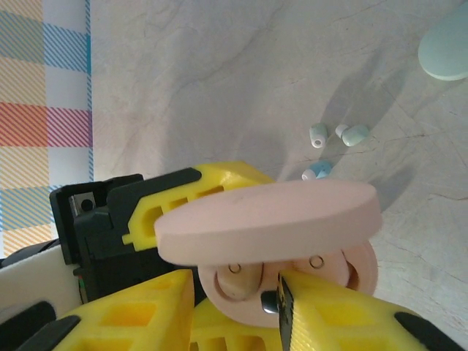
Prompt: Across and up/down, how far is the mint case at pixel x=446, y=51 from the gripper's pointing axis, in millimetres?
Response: Right 139 millimetres, up 64 millimetres

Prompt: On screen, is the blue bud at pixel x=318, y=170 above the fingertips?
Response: Yes

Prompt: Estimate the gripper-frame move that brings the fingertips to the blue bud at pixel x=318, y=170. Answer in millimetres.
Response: Right 78 millimetres, down 39 millimetres, forward 172 millimetres

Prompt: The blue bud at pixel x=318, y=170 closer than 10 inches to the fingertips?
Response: Yes

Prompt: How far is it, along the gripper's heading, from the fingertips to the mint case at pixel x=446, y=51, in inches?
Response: About 5.3 inches

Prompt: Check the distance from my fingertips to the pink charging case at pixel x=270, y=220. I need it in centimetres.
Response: About 4.2 centimetres

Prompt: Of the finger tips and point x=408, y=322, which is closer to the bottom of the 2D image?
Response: Point x=408, y=322

